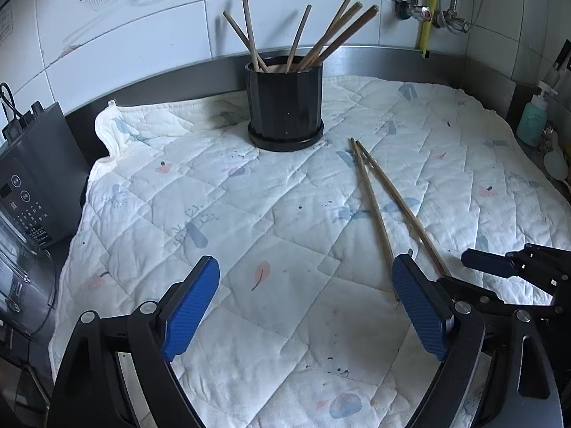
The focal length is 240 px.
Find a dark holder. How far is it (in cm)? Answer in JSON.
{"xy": [284, 102], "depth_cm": 28.6}
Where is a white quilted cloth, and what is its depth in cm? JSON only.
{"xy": [304, 336], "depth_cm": 15.7}
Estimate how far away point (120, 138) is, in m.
0.316
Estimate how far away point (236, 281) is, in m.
0.190
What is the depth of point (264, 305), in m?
0.176
